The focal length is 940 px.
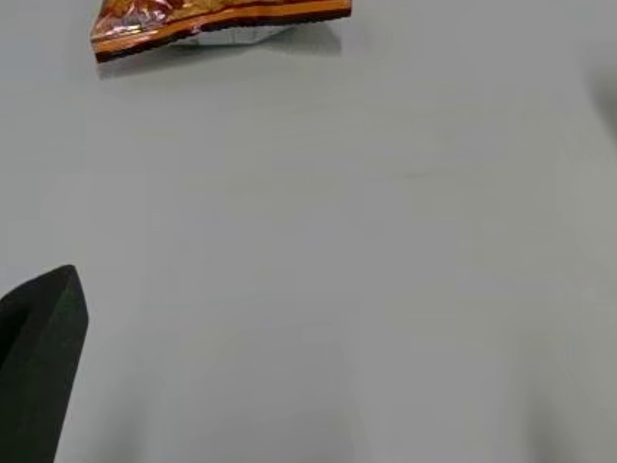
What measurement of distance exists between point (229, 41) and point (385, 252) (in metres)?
0.147

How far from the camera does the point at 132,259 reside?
11.32 inches

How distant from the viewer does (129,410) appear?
237 millimetres

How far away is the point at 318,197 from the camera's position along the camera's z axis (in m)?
0.310

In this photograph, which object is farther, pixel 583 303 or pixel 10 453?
pixel 583 303

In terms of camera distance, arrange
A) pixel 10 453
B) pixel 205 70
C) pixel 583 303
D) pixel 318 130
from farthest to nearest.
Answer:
pixel 205 70, pixel 318 130, pixel 583 303, pixel 10 453

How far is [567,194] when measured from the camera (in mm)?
304

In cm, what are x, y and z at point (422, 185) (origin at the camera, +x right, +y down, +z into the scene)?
(3.8, -1.5, 31.2)

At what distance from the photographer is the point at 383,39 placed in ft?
1.314

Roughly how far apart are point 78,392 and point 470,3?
26.8 cm

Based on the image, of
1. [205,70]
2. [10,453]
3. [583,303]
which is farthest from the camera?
[205,70]

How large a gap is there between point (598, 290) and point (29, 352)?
0.197 m

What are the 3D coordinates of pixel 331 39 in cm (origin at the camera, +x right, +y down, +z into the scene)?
(1.1, -8.0, 40.5)

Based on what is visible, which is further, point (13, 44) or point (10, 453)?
point (13, 44)

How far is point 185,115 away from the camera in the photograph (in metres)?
0.358

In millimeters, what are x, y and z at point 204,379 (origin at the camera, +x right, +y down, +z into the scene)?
(-27, 39, 244)

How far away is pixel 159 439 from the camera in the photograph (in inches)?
8.98

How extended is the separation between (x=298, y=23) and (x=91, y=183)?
13.8 cm

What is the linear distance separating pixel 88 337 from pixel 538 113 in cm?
18.5

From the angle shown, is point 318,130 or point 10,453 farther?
point 318,130

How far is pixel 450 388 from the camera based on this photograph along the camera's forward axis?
0.773 ft

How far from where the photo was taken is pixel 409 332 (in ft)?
0.834
